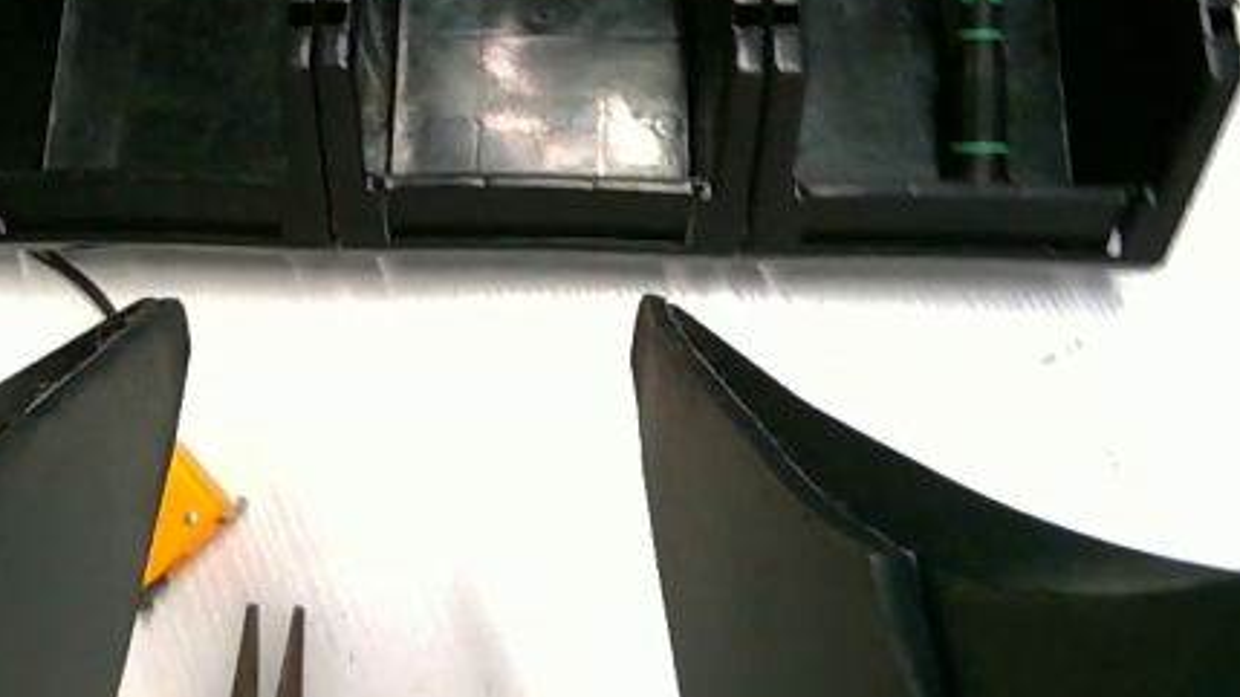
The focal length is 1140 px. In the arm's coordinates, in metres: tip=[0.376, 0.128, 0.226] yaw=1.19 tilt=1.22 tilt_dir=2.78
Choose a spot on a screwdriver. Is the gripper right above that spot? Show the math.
Screwdriver: at (978, 128)
Where the gripper would land: (473, 482)
Offset right in the image: about 0.156 m
Offset up in the image: about 0.103 m
Image right, in the arm's axes = (cos(yaw), sin(yaw)) = (cos(1.19), sin(1.19)) = (0.372, 0.928)
Image up, in the arm's axes = (-sin(yaw), cos(yaw)) = (-0.928, 0.372)
Move = offset right * image right + offset up * image up = 0.156 * (0.372, 0.928) + 0.103 * (-0.928, 0.372) = (-0.038, 0.183) m
New position = tip + move = (0.376, 0.128) + (-0.038, 0.183) = (0.338, 0.311) m
Length of the move = sqrt((-0.038)^2 + 0.183^2) = 0.187 m
Lined up (within 0.02 m)? 0.187 >= 0.02, so no
